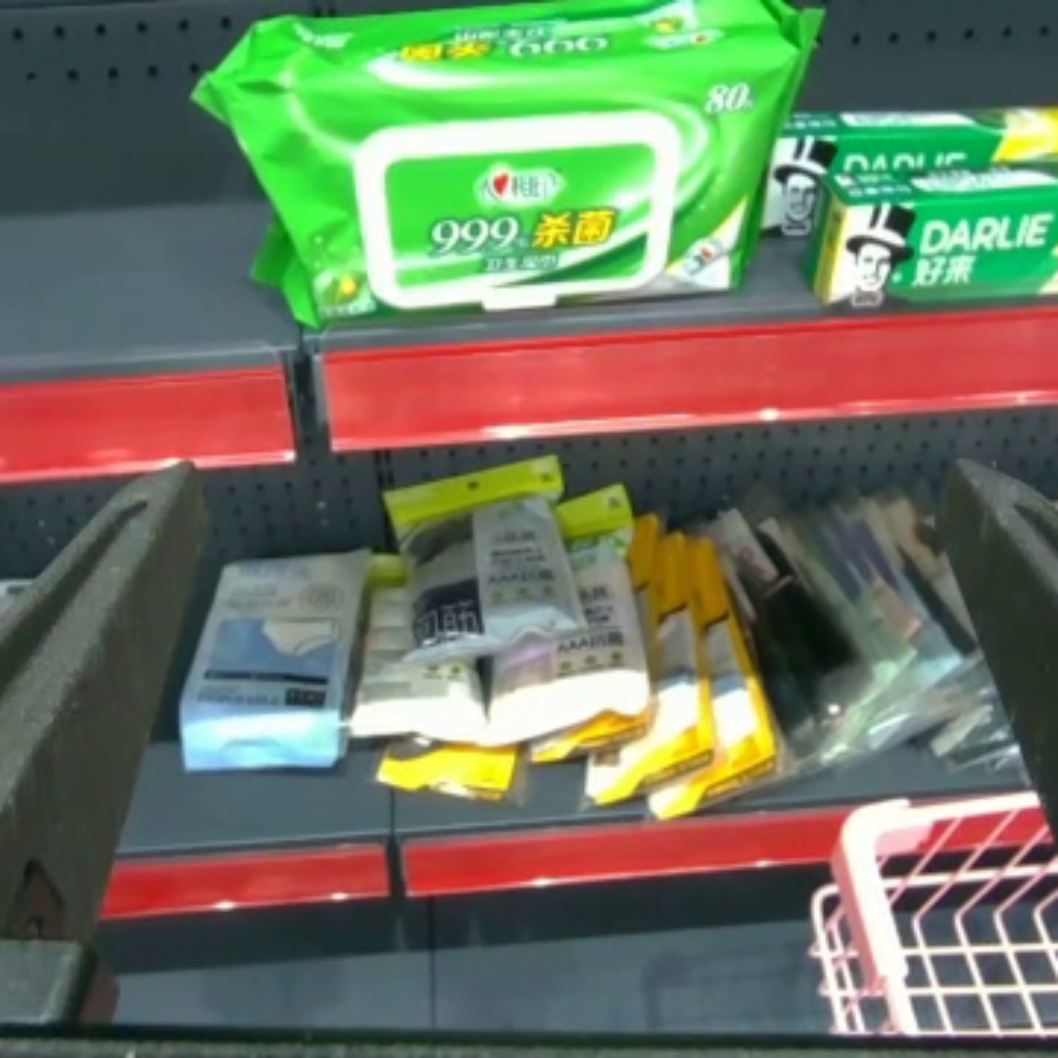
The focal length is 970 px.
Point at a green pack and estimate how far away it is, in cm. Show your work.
Pixel: (506, 151)
Edge pixels: (255, 174), (772, 143)
Span in pixels = √((772 - 255)² + (174 - 143)²) = 518 px
Real span ≈ 18.2 cm
Depth = focal length × real span / span in pixels = 970 × 18.2 / 518 = 34.1 cm
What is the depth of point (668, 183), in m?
0.340
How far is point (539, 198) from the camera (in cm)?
33.8
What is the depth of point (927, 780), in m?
0.655
